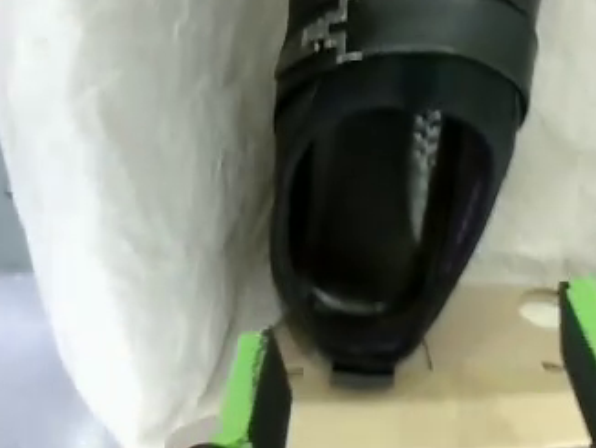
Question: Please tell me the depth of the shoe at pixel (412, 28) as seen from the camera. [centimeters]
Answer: 15.8 centimeters

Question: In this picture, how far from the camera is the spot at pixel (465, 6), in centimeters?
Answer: 15.7 centimeters

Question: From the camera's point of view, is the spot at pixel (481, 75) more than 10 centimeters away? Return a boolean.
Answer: true

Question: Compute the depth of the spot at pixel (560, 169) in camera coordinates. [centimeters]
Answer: 24.3 centimeters

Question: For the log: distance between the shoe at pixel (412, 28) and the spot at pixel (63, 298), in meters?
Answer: 0.125 meters

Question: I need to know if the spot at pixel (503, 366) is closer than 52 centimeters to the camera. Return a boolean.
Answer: true

